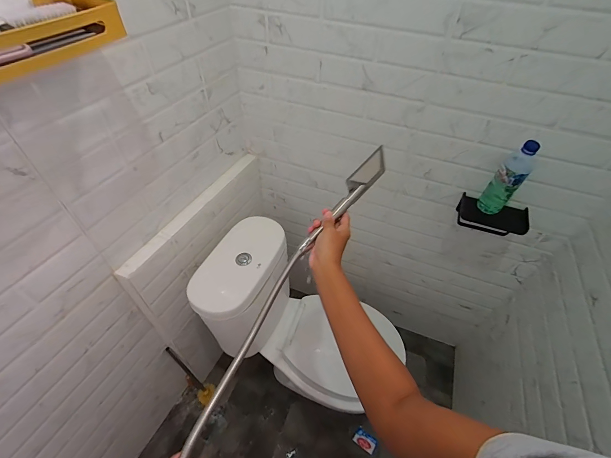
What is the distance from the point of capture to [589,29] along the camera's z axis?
23.13 inches

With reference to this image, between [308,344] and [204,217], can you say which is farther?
[308,344]

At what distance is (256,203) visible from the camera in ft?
4.187

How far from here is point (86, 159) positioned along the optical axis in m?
0.596

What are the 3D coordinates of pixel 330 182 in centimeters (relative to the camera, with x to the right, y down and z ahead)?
(8.7, -16.3, 106.3)

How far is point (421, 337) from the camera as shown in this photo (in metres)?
1.451

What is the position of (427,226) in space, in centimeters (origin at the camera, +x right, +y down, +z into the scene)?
(41.3, -1.0, 103.1)

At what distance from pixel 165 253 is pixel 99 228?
19.4 centimetres

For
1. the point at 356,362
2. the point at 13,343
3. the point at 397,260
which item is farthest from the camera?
the point at 397,260

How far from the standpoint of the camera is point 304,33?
2.529ft

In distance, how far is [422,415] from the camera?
0.343 meters

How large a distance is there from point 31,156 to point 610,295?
1187 mm

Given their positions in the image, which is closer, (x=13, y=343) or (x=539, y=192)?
(x=13, y=343)

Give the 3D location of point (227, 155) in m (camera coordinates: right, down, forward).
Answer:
(-0.257, -0.242, 1.005)

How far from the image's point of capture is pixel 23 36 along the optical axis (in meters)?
0.392

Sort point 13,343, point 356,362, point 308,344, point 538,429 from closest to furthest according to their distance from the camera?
point 356,362, point 13,343, point 538,429, point 308,344

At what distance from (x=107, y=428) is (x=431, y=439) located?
1.056m

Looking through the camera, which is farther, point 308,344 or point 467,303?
point 467,303

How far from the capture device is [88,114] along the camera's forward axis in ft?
1.876

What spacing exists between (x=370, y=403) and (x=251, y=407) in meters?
1.054

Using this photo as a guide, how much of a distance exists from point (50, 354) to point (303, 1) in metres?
0.997

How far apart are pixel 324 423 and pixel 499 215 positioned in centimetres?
102.4

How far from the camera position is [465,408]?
110.2 centimetres
